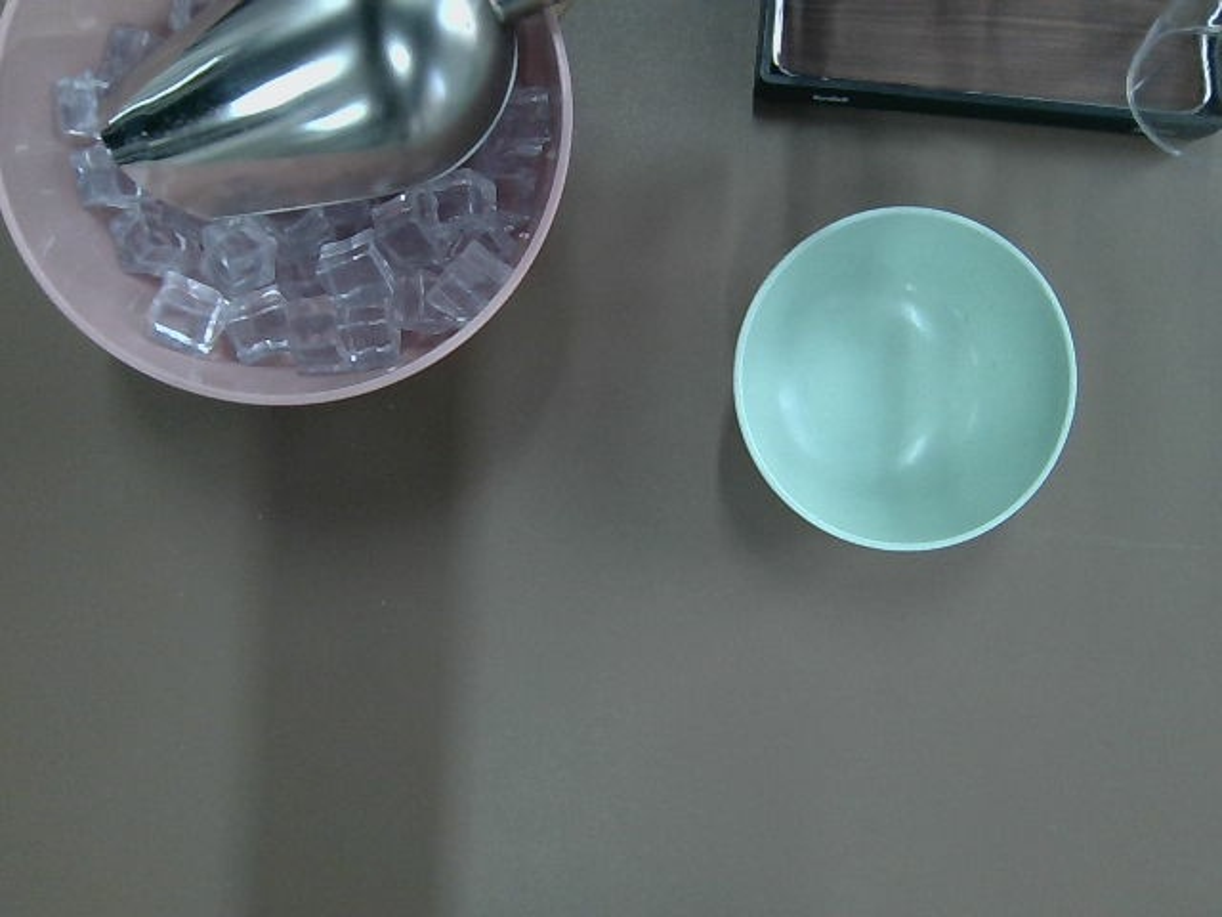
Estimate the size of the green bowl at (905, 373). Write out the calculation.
True size ≈ 13.5 cm
Edges: (734, 379), (1075, 379)
Size in the image = 1075 - 734 = 341 px
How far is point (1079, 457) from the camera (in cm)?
40.6
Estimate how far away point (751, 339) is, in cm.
35.4
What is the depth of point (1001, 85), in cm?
40.1
